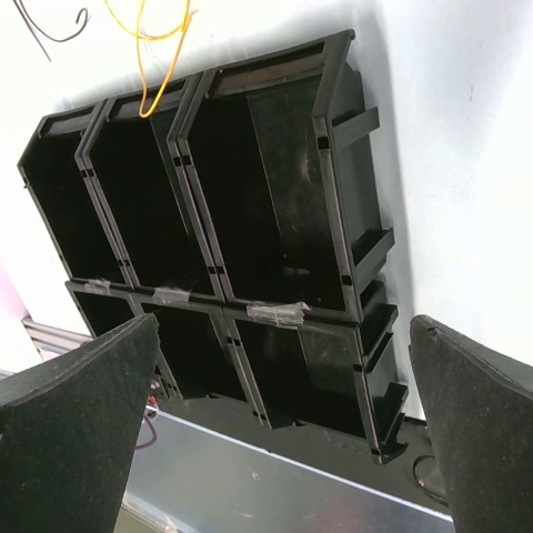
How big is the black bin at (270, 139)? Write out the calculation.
Physical size ≈ 18.6 cm
Opposite edges: (253, 59), (327, 317)
Size in pixels = √((327 - 253)² + (317 - 59)²) = 268 px
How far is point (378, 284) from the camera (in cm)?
35.0
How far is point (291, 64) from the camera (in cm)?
28.2
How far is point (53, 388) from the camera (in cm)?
8.4
